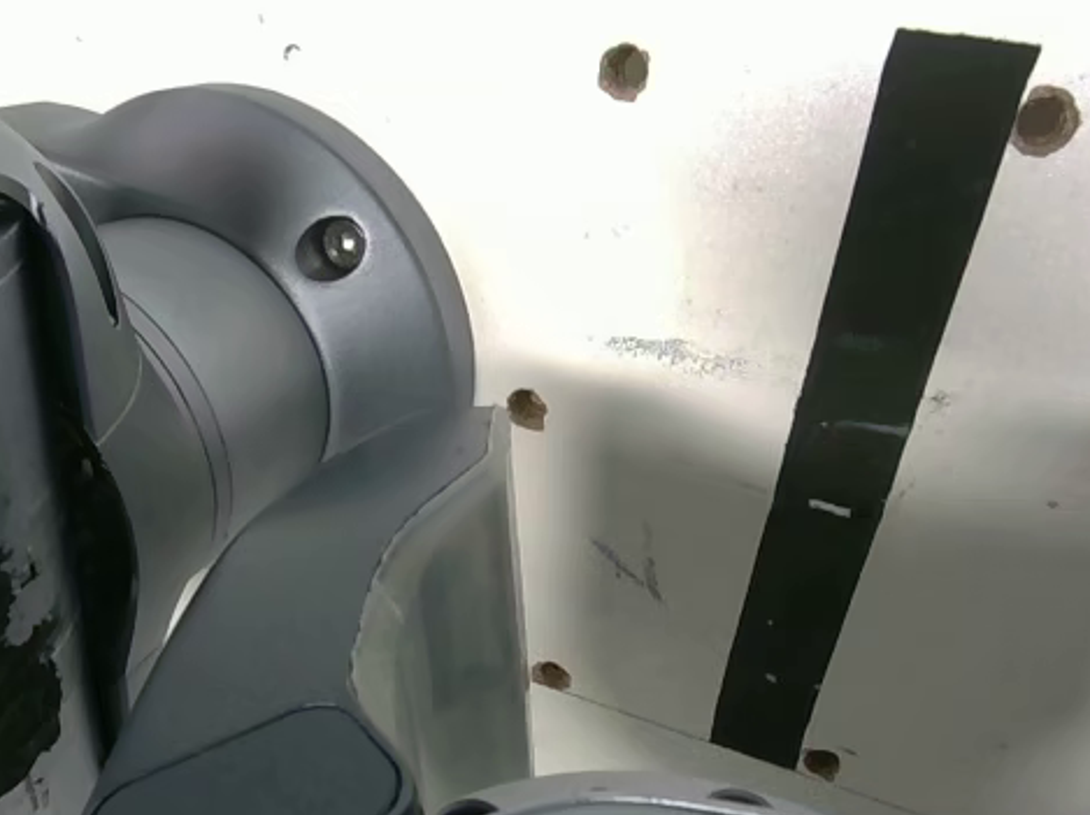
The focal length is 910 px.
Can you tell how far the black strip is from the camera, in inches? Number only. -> 5
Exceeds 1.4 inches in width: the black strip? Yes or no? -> No.
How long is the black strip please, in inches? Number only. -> 6
